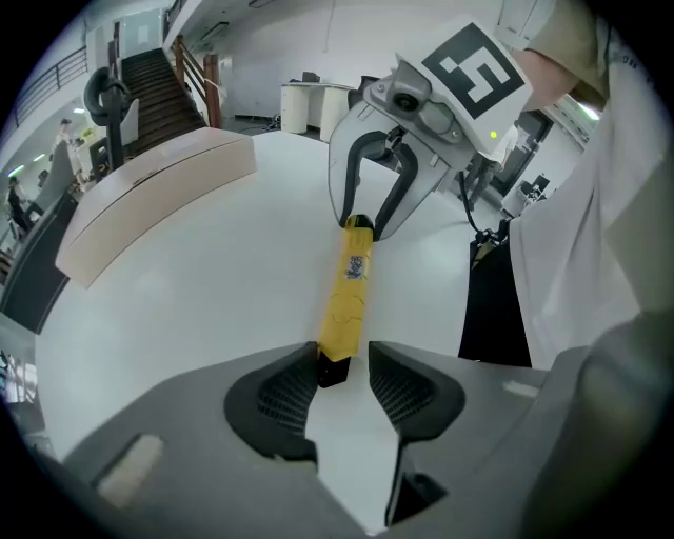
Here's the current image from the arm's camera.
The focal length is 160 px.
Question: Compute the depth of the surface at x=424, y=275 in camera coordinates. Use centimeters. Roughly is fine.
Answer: Roughly 16 centimeters from the viewpoint.

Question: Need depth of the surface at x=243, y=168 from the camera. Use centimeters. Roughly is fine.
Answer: Close to 21 centimeters.

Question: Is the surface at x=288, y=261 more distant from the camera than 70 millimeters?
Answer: Yes

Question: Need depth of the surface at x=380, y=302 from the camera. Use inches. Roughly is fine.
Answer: Roughly 5 inches from the viewpoint.

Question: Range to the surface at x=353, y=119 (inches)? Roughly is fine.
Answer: The surface at x=353, y=119 sits about 4 inches away.

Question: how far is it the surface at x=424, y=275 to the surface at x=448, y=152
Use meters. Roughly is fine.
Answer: Roughly 0.12 meters.

